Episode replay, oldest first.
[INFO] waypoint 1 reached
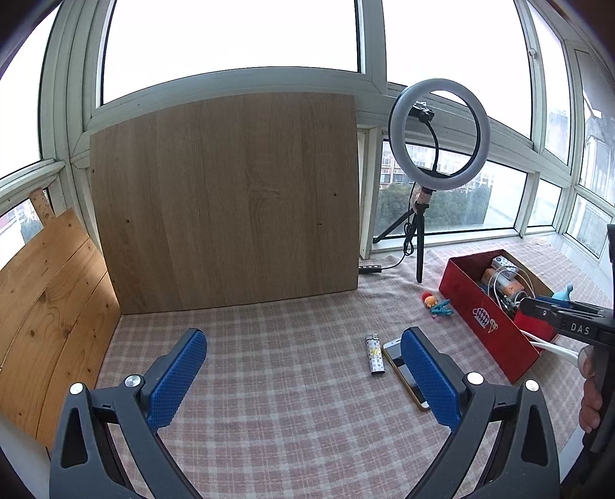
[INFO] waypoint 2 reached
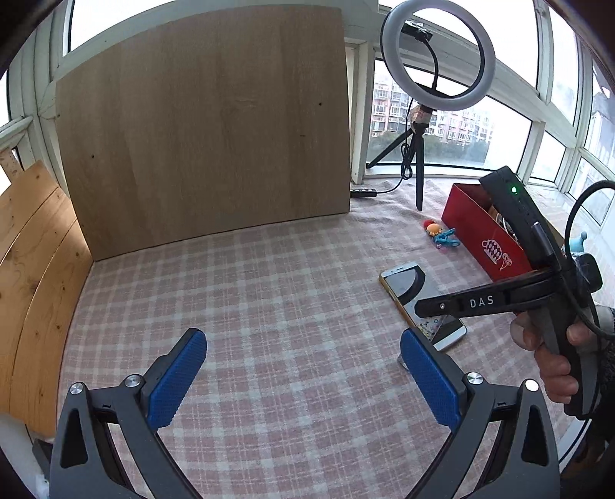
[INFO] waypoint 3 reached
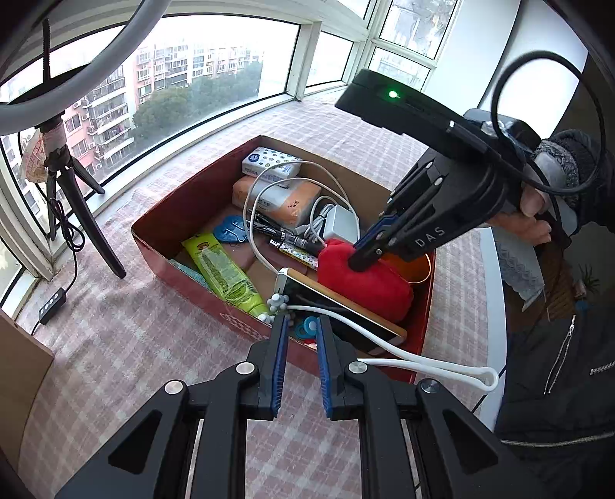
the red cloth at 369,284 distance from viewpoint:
20.7 cm.
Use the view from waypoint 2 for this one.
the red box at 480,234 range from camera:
33.3 cm.
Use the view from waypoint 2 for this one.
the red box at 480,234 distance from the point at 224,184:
45.7 cm.
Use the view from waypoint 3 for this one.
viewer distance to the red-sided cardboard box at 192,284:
19.1 cm.
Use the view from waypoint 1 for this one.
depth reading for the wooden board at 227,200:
39.8 cm.
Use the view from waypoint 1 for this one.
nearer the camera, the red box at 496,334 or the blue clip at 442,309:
The red box.
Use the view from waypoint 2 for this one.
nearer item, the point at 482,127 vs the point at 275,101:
The point at 275,101.
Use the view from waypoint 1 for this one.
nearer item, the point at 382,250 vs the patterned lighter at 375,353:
The patterned lighter at 375,353.
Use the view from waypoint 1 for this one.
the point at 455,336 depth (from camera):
37.9 cm.
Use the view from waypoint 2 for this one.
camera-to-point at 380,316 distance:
28.7 cm.
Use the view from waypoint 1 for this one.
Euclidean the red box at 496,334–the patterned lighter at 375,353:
24.5 cm.
